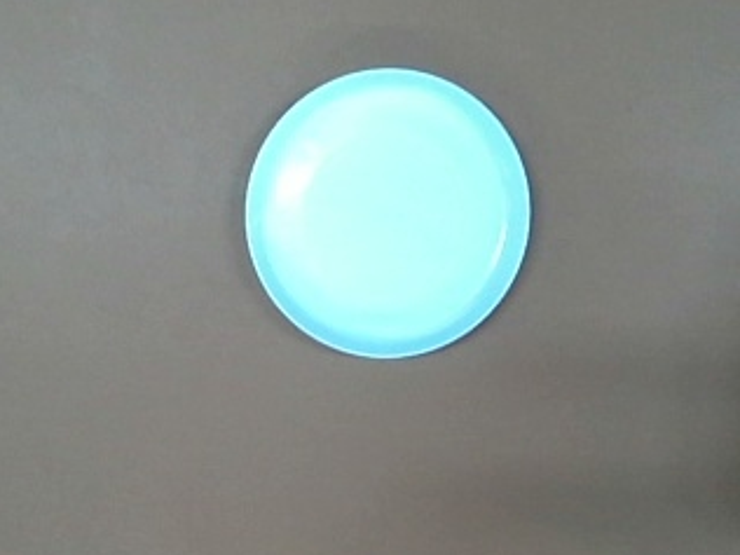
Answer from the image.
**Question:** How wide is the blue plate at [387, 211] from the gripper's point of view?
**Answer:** about 18.5 centimetres

